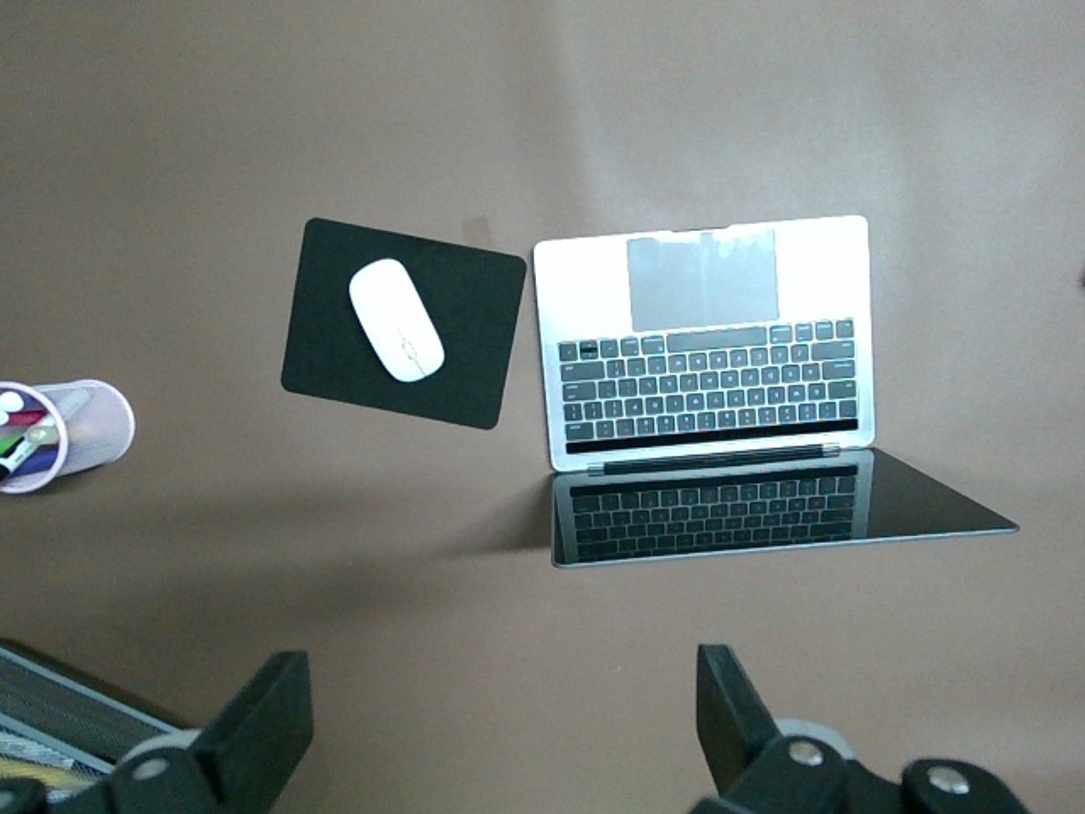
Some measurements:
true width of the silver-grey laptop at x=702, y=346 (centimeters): 21
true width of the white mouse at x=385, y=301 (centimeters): 6
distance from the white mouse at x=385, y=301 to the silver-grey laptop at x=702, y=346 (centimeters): 29
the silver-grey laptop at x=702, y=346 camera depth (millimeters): 597
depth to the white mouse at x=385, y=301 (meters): 0.58
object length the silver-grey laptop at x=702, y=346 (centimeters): 30
